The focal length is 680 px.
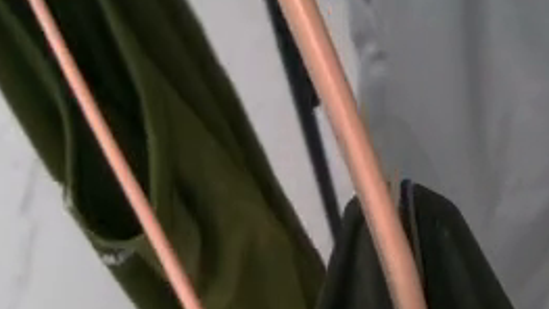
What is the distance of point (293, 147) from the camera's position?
149.6cm

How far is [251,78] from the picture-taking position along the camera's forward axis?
1664 mm

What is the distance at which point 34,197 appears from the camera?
154.7 cm

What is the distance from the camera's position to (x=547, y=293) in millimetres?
765

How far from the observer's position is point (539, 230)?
0.679 meters

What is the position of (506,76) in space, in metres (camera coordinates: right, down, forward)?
(0.192, -0.065, 0.550)

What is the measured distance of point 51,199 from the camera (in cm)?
152.6

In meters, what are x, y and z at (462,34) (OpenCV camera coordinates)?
(0.146, -0.092, 0.522)

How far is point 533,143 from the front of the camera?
594 mm

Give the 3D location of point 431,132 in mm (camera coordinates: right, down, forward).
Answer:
(139, -19, 592)

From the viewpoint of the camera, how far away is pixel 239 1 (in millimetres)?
1878

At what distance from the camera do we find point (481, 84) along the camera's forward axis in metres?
0.558
